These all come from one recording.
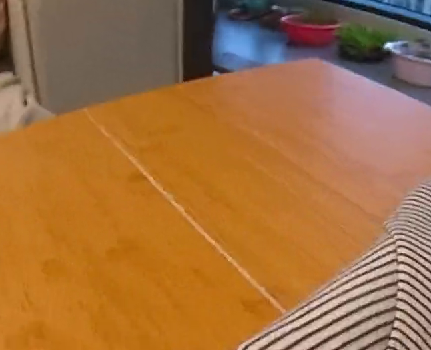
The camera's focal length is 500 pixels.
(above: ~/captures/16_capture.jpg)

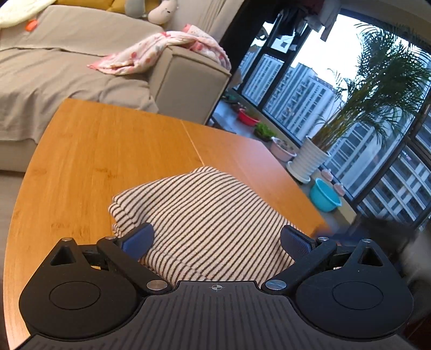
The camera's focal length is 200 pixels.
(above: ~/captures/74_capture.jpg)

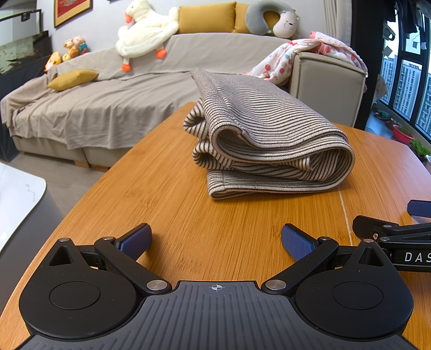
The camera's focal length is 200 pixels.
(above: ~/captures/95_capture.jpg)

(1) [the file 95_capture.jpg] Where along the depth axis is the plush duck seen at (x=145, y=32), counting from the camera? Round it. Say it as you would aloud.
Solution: one hundred three centimetres
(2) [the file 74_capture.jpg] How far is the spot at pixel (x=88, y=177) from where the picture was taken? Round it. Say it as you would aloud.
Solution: twenty centimetres
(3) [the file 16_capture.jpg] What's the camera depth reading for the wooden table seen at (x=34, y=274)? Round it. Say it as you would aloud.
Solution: twenty-four centimetres
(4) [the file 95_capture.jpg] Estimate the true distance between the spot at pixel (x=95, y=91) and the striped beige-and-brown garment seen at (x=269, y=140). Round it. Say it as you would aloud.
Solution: one hundred fifteen centimetres
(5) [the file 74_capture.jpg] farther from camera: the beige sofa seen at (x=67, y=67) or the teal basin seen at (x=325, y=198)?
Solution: the teal basin
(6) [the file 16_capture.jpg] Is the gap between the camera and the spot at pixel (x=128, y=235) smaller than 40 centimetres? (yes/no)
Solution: yes
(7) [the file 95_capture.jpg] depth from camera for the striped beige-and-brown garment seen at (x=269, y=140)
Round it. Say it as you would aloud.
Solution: seventeen centimetres
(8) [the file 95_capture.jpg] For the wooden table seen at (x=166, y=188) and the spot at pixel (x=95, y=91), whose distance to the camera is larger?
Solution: the spot at pixel (x=95, y=91)
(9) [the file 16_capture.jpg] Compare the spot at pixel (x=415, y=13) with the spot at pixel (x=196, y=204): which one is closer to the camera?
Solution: the spot at pixel (x=196, y=204)
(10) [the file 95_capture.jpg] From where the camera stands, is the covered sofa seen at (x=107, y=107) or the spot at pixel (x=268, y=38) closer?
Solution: the covered sofa seen at (x=107, y=107)
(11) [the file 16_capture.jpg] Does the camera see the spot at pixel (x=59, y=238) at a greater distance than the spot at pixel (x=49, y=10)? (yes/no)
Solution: no
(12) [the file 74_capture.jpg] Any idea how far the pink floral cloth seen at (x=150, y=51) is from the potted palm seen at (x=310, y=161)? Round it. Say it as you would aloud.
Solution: one hundred sixty-three centimetres
